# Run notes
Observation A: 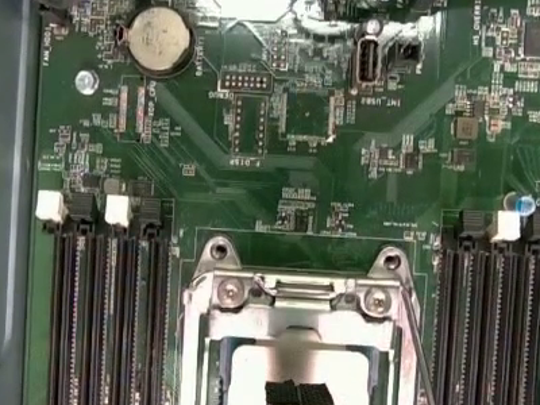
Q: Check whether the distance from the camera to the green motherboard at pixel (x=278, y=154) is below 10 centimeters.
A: no
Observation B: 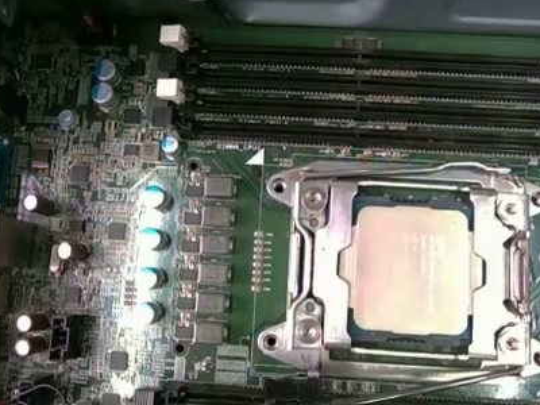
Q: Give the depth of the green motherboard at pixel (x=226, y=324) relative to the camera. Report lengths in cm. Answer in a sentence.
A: It's about 19.0 centimeters away.
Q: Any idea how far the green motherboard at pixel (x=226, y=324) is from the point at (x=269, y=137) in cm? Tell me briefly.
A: Best guess: 7.0 centimeters.
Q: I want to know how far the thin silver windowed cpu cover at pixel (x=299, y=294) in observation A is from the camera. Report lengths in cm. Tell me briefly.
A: Approximately 16.9 centimeters.
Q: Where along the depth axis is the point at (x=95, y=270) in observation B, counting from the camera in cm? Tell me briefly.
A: Close to 19.5 centimeters.
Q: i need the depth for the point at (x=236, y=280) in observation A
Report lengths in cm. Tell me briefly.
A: Close to 16.8 centimeters.
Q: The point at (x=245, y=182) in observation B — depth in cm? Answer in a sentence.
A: The point at (x=245, y=182) in observation B sits about 19.8 centimeters away.
